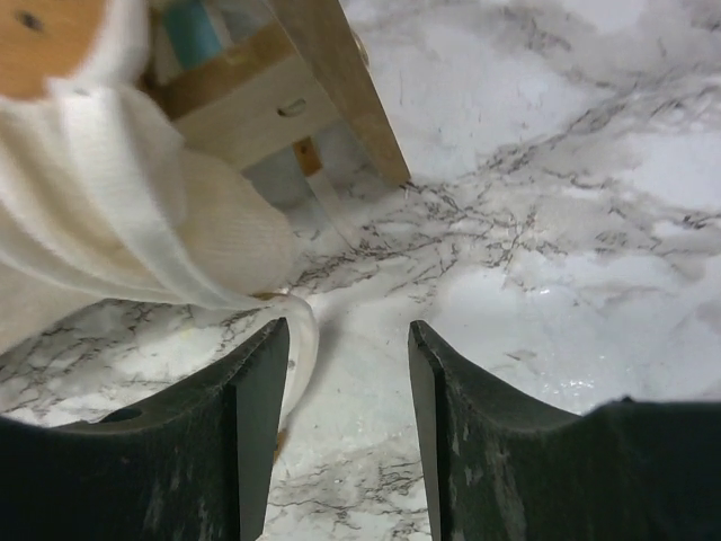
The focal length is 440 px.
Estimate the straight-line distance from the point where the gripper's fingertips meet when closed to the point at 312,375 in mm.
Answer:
105

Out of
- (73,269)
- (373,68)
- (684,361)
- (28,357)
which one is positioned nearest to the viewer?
(73,269)

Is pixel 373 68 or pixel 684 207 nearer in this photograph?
pixel 684 207

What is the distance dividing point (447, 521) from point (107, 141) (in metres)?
0.100

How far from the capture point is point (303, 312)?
0.780 ft

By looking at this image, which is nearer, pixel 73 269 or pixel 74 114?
pixel 74 114

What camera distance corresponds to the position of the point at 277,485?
0.247m

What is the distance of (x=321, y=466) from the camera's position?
0.242 metres

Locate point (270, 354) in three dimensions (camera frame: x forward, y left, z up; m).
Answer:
(0.122, 0.026, -0.022)

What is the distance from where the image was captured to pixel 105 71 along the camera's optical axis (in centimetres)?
8.4

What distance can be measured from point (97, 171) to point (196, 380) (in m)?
0.048

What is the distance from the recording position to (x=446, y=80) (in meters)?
0.233

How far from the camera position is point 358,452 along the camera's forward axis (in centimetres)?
23.8

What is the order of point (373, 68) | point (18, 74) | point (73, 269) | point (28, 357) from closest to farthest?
1. point (18, 74)
2. point (73, 269)
3. point (373, 68)
4. point (28, 357)

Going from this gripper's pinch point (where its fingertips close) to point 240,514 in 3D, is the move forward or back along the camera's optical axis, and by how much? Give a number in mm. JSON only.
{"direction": "back", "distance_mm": 56}

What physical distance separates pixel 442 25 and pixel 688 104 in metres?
0.128

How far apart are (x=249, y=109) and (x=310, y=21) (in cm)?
4.6

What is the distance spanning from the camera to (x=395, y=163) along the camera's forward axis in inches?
8.15

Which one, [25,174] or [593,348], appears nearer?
[25,174]

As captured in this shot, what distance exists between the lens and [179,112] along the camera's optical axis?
0.128m

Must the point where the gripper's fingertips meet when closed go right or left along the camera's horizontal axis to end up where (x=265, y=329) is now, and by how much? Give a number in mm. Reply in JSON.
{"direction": "left", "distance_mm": 25}

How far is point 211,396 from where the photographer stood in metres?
0.084

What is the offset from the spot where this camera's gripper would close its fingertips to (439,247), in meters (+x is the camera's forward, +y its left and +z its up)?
(0.083, -0.046, 0.033)

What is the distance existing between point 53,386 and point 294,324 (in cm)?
17.0

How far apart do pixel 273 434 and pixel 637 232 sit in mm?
194

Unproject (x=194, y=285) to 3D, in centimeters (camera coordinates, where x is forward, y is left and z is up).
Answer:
(11.9, 4.6, -0.3)

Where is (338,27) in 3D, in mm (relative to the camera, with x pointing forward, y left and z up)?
(107, 6, 60)
